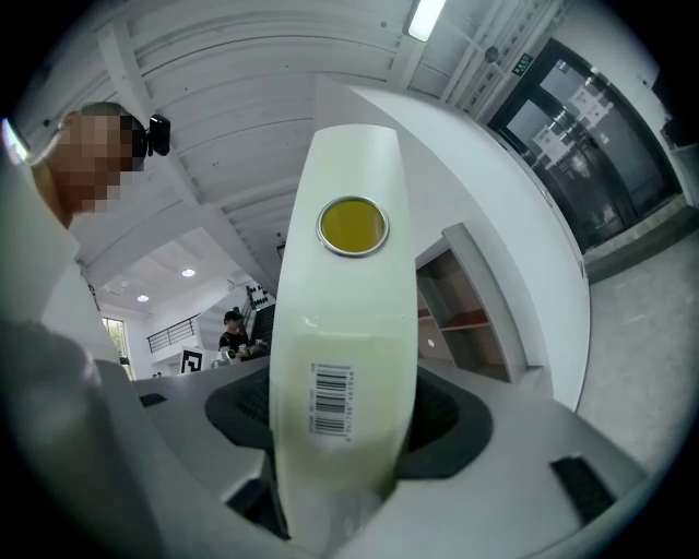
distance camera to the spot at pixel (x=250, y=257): 2.62m
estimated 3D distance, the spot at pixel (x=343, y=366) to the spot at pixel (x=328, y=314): 0.03m
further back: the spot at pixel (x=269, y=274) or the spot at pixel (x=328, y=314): the spot at pixel (x=269, y=274)
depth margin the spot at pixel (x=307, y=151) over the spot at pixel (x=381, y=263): 1.42m
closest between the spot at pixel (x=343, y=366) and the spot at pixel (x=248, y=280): the spot at pixel (x=343, y=366)
